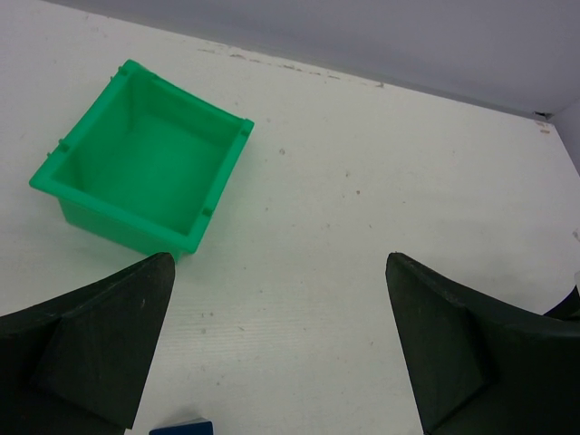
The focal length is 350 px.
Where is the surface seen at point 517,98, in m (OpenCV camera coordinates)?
(0.451, -0.248, 0.709)

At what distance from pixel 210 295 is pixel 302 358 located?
0.107 meters

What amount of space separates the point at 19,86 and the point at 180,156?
0.541 feet

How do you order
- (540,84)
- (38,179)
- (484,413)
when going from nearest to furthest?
1. (484,413)
2. (38,179)
3. (540,84)

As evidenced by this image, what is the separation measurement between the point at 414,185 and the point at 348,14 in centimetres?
26.1

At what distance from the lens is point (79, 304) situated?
0.089 metres

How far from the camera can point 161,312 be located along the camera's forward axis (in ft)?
0.448

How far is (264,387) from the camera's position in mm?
316

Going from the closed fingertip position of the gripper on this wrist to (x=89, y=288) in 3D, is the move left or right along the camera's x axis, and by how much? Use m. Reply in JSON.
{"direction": "left", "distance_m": 0.052}

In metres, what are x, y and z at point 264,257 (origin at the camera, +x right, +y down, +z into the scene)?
(-0.033, 0.039, 0.369)

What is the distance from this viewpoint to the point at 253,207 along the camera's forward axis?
1.272 ft

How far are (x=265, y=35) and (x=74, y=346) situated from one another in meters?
0.519

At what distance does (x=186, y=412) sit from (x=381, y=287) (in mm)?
238

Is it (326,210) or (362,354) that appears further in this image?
(326,210)

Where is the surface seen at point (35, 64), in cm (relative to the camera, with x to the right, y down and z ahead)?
(-26.8, -16.0, 36.0)

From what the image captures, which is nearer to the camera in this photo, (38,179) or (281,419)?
(38,179)

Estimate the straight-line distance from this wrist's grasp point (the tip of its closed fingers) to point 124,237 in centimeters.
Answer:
20.3

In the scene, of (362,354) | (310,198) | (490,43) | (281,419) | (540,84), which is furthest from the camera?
(540,84)

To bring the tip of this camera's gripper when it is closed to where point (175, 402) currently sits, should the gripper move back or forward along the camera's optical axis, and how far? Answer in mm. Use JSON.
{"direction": "forward", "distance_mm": 137}

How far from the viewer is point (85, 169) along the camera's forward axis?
29.5 centimetres

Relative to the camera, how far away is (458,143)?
1.924ft

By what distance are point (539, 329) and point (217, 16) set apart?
52.6 cm

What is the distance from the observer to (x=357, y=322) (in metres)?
0.379

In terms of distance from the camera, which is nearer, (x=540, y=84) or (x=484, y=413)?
(x=484, y=413)

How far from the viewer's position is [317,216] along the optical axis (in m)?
0.416

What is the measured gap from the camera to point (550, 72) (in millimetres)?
657

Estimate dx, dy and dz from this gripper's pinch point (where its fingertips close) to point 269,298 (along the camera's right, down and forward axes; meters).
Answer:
(-0.018, 0.054, 0.204)
